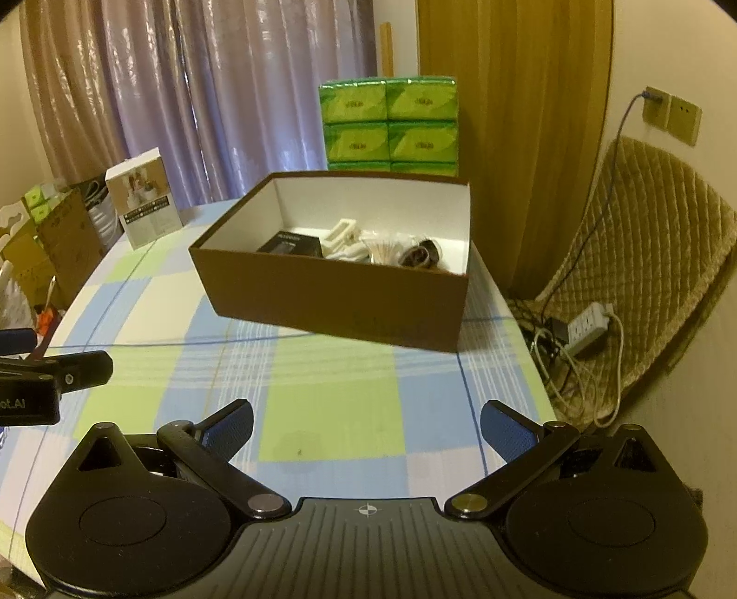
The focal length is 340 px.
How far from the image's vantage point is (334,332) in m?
0.425

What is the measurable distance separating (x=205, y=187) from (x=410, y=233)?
127.4cm

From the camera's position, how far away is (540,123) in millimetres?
684

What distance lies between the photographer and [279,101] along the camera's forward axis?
4.188 feet

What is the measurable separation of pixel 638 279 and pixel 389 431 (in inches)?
25.08

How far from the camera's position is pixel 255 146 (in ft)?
4.621

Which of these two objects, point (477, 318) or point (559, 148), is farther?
point (559, 148)

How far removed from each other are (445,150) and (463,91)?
17.7 cm

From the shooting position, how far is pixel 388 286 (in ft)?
1.154

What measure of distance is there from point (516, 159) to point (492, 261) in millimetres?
310

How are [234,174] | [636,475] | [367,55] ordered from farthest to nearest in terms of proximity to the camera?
1. [234,174]
2. [367,55]
3. [636,475]

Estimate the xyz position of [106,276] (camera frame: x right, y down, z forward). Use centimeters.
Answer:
(-54.7, -5.6, 57.7)

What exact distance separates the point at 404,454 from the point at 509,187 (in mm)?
729

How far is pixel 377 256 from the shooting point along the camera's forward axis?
1.640 feet

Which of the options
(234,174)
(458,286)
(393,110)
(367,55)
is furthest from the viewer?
(234,174)

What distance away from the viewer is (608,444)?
6.6cm

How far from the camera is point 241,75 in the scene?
118.1cm

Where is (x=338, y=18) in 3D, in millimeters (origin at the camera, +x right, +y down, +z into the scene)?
(-111, -1104, 1031)

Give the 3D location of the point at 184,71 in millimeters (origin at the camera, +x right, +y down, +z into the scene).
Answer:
(-770, -977, 1089)

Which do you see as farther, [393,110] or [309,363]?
[393,110]

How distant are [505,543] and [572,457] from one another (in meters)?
0.042

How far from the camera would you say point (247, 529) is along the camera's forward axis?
1.83 inches

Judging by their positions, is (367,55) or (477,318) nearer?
(477,318)
